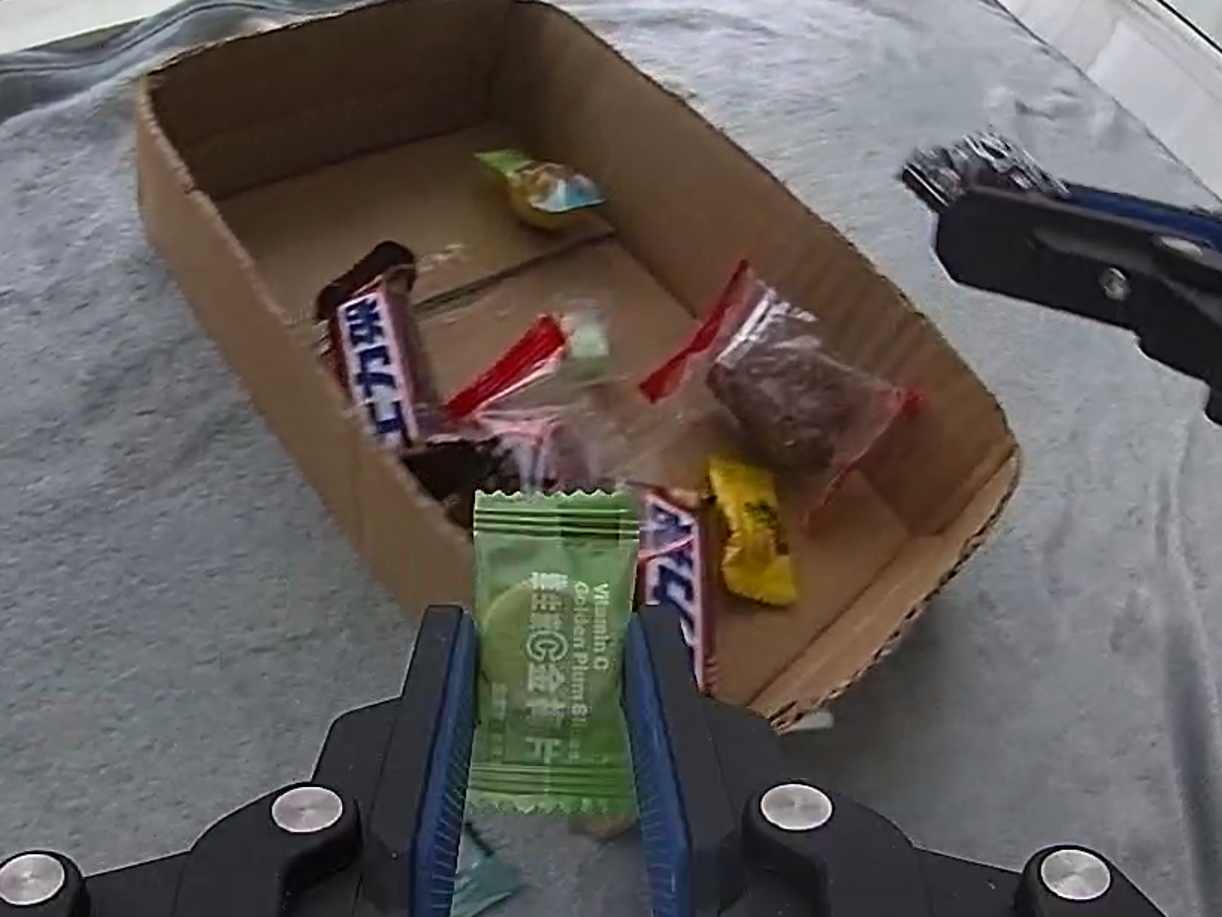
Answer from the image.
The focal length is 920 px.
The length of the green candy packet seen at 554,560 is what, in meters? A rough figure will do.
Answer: 0.04
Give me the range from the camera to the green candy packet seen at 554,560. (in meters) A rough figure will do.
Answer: 0.12
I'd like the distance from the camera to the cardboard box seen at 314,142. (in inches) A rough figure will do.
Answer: 13
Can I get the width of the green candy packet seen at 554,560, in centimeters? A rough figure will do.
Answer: 2
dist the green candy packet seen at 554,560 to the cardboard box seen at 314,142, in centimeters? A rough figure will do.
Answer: 25
